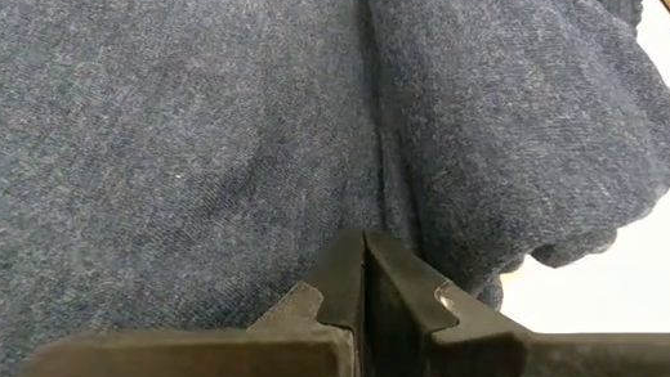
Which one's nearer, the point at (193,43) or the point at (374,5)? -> point at (193,43)
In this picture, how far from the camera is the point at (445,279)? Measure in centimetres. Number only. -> 7.6
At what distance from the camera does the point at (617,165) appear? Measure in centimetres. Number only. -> 9.8
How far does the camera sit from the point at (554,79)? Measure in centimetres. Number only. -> 10.3
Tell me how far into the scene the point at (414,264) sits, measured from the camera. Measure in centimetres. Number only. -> 8.4
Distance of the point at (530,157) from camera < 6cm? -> No.
